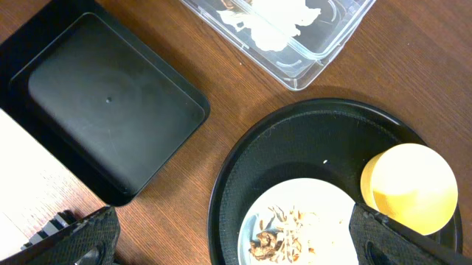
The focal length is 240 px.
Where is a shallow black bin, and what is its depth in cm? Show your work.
Position in the image: (103, 110)
Edge pixels: (19, 27), (166, 160)
Apparent span = sqrt((166 - 19)**2 + (160 - 27)**2) = 198 px
Actual span ~ 26.3 cm
Depth = focal length * actual span / apparent span = 240 * 26.3 / 198 = 31.9 cm
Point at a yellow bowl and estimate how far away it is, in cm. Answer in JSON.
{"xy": [413, 188], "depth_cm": 35.1}
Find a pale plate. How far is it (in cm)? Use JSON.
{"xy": [310, 195], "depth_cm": 34.5}
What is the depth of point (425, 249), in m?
0.060
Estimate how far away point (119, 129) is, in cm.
34.6
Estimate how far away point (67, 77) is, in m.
0.351
